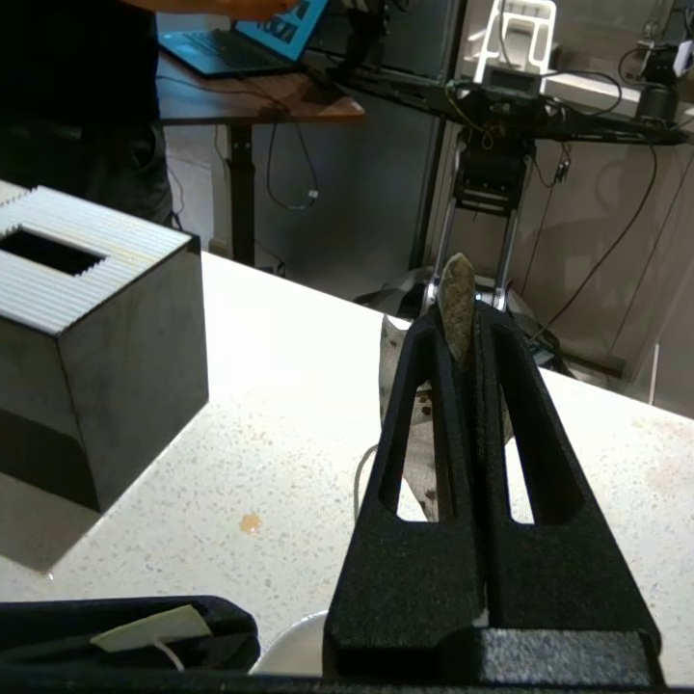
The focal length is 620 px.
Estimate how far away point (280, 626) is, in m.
0.38
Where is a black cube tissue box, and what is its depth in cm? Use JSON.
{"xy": [42, 336], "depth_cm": 33.4}
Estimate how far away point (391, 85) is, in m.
1.35
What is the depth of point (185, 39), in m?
1.47
